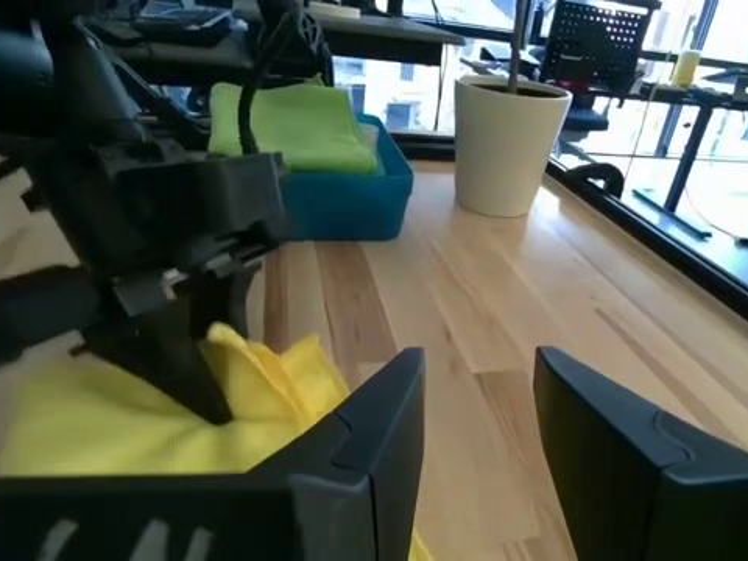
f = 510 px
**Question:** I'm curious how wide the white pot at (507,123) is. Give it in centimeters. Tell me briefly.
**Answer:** The white pot at (507,123) is approximately 10.7 centimeters in width.

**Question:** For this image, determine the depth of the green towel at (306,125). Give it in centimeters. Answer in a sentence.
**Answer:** The camera sees the green towel at (306,125) at a depth of 50.4 centimeters.

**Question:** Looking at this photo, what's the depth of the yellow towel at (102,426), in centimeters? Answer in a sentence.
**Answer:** Along the camera's viewing axis, the yellow towel at (102,426) is 24.3 centimeters out.

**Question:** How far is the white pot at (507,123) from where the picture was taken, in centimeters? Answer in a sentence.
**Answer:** The estimated depth of the white pot at (507,123) from the camera is 52.3 centimeters.

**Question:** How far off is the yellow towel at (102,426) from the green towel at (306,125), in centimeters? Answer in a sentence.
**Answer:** The green towel at (306,125) and the yellow towel at (102,426) sit about 34.7 centimeters from each other.

